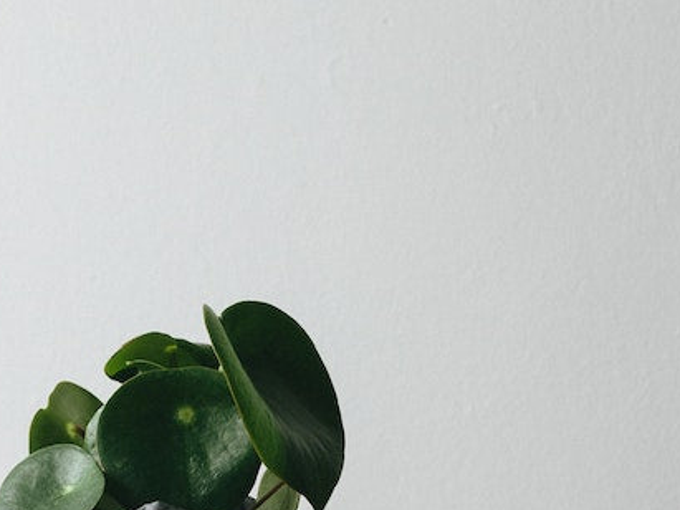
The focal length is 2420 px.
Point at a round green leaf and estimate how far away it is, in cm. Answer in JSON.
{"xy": [282, 394], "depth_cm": 100.2}
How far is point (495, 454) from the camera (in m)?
1.258
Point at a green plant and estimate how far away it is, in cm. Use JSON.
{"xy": [184, 431], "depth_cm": 98.0}
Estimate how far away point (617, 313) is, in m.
1.259
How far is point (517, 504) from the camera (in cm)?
125.7
